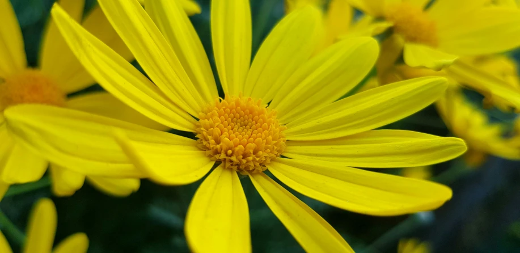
### How distant is the daisy-like bloom at pixel <474, 129> from the yellow petal at pixel <380, 148>?
A. 8 inches B. 3 inches C. 14 inches D. 5 inches
B

### How distant is the flower disc florets at pixel <240, 134> from the spot at pixel <87, 126>? A rough figure will do.
1 inch.

### How distant is the spot at pixel <24, 176> from the spot at pixel <355, 49>?
A. 1 inch B. 3 inches C. 2 inches
C

